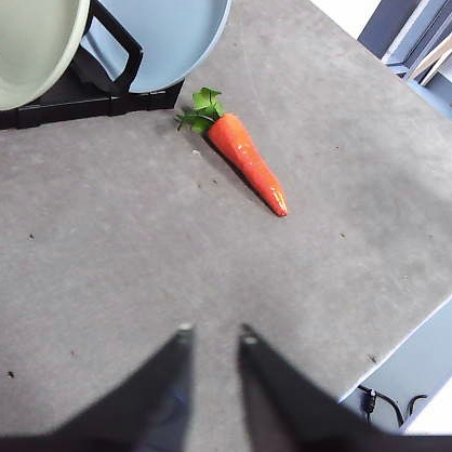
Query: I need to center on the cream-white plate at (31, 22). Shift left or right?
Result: Left.
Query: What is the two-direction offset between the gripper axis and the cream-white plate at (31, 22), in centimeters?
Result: 16.8 cm left and 10.2 cm up.
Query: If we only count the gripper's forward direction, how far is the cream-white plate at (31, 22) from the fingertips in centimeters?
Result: 37.5 cm.
